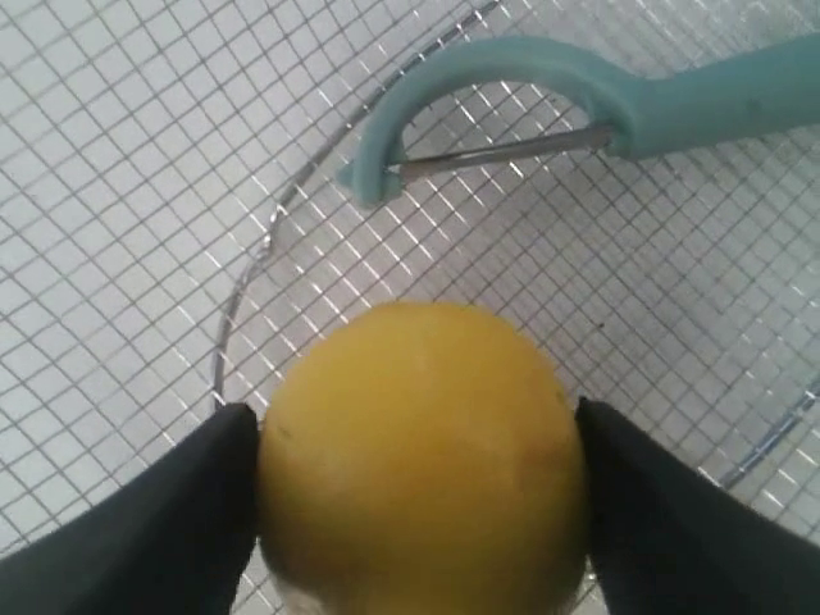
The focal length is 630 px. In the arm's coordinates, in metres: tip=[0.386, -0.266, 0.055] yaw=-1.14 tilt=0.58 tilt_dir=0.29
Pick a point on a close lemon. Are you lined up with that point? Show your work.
Close lemon: at (423, 461)
Where the gripper would land: (417, 447)
Error right in the picture ≈ -0.003 m
Error up in the picture ≈ -0.001 m
Picture right, in the arm's axes = (cos(yaw), sin(yaw)) = (cos(-1.14), sin(-1.14)) = (0.418, -0.909)
Picture up, in the arm's axes = (-sin(yaw), cos(yaw)) = (0.909, 0.418)
Move = error right × picture right + error up × picture up = -0.003 × (0.418, -0.909) + (-0.001) × (0.909, 0.418) = (-0.002, 0.002) m
Target = tip + move = (0.386, -0.266) + (-0.002, 0.002) = (0.384, -0.264) m
Length of the move = √((-0.002)² + 0.002²) = 0.003 m
Lined up (within 0.02 m)? 0.003 < 0.02, so yes
